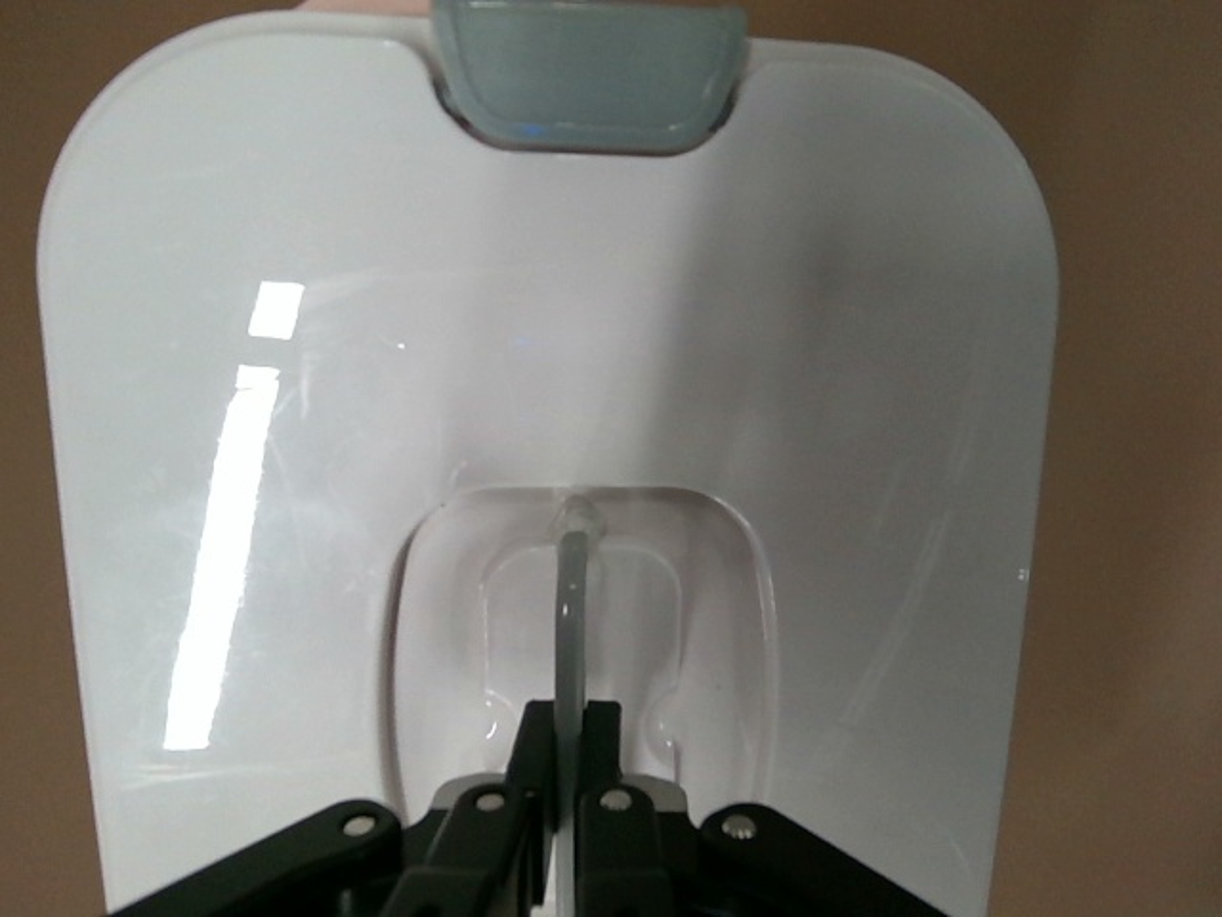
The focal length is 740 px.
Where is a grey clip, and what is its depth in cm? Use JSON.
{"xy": [587, 75], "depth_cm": 15.3}
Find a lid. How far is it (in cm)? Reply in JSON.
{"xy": [802, 346], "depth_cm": 17.5}
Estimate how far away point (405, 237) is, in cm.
16.2
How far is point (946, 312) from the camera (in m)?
0.176
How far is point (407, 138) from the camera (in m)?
0.156
